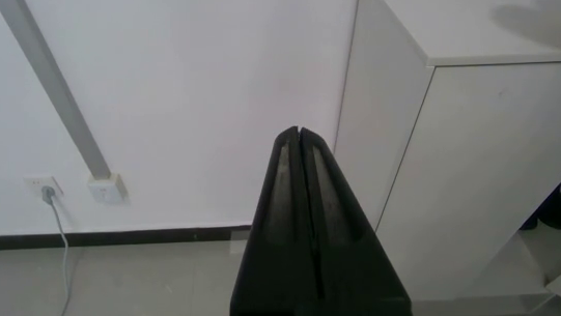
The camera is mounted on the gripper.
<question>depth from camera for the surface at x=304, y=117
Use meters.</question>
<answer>0.749 m.</answer>
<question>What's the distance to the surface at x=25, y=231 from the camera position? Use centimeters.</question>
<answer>99.5 cm.</answer>
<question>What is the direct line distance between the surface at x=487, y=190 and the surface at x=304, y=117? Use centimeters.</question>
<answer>38.0 cm.</answer>
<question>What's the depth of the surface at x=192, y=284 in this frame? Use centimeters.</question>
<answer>98.0 cm.</answer>
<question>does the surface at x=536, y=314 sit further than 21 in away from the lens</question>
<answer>Yes.</answer>
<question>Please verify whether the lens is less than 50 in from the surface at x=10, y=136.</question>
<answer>Yes.</answer>
